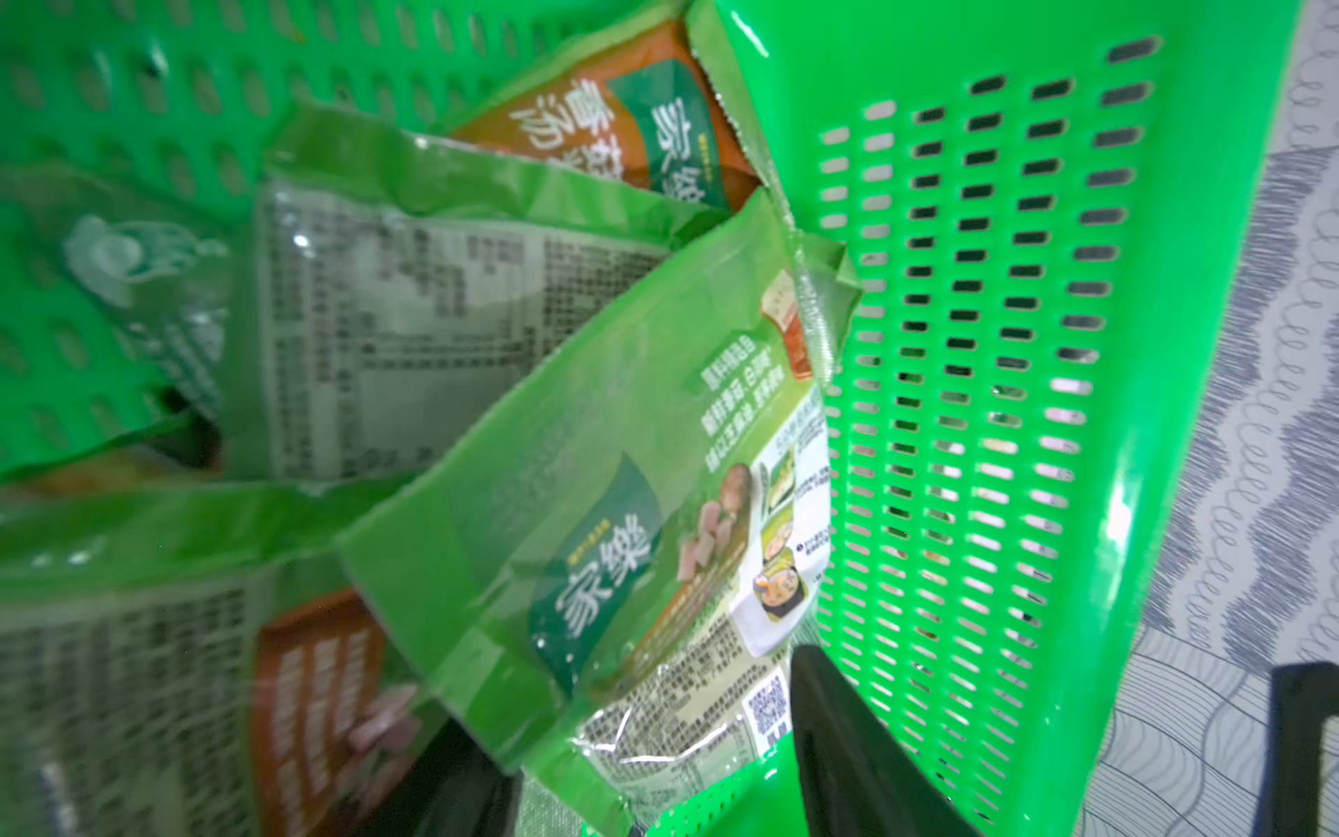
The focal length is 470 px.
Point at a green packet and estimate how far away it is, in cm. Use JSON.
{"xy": [625, 507], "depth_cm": 8.0}
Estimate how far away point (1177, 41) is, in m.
0.09
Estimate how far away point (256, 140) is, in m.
0.08
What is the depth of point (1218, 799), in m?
0.39
